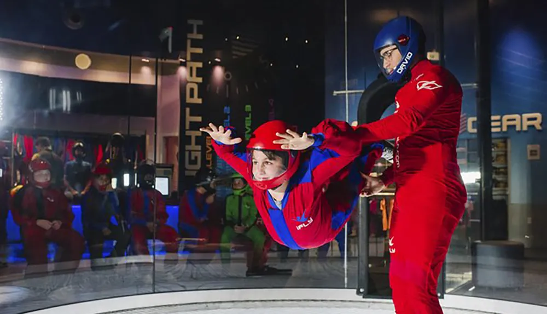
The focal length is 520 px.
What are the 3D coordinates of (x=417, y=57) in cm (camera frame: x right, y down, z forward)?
(64, -44, 230)

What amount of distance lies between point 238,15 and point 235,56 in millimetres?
446

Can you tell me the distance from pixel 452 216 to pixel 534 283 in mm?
3619

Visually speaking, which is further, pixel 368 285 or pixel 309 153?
pixel 368 285

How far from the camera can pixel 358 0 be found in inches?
210

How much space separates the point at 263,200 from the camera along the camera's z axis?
8.05 feet

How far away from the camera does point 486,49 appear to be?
17.5 feet

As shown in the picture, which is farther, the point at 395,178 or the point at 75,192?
the point at 75,192

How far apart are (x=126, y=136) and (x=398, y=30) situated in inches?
136

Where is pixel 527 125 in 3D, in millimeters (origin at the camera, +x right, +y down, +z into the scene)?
(2612, -327, 5316)

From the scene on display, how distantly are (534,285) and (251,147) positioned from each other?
4107 millimetres

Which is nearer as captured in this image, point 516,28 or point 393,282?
point 393,282

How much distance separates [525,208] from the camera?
17.9ft

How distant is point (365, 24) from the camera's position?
5305 millimetres

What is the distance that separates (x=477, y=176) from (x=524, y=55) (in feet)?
4.56

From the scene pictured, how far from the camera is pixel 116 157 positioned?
16.9 ft

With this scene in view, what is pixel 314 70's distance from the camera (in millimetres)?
5383

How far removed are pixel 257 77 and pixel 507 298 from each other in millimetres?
3173

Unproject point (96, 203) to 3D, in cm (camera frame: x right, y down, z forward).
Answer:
(-179, 47, 523)

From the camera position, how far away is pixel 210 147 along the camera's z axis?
5.12 metres

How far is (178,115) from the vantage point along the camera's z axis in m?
5.08
